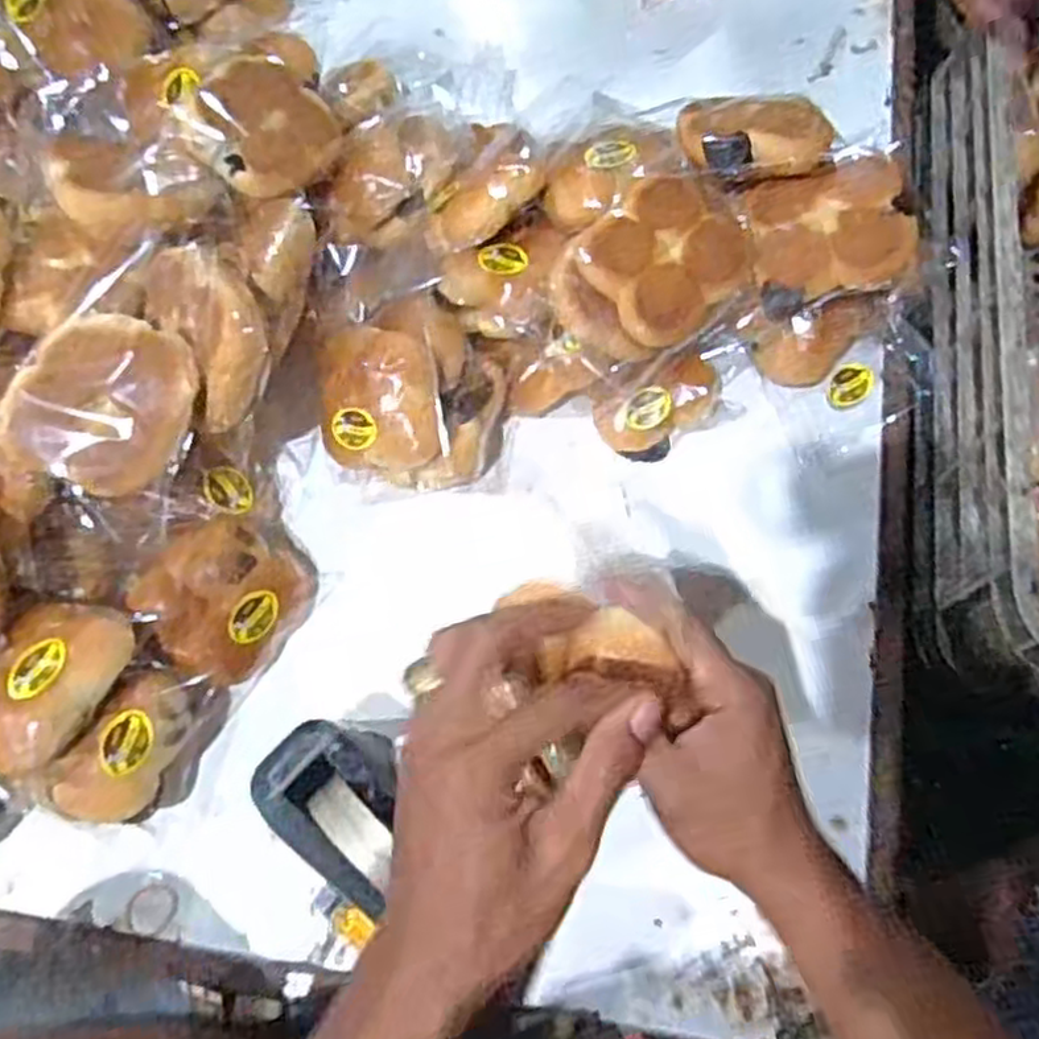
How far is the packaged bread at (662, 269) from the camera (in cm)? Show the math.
Edges: (574, 340), (727, 204)
Real size: about 15.0 cm
Size in pixels = sqrt((727 - 574)^2 + (340 - 204)^2) = 205 px
Focal length: about 900 px
Distance = focal length * real size / size in pixels = 900 * 15.0 / 205 = 65.9 cm
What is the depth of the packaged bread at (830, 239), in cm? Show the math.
Edges: (754, 256), (917, 220)
Real size: about 12.5 cm
Size in pixels = sqrt((917 - 754)^2 + (256 - 220)^2) = 167 px
Distance = focal length * real size / size in pixels = 900 * 12.5 / 167 = 67.4 cm
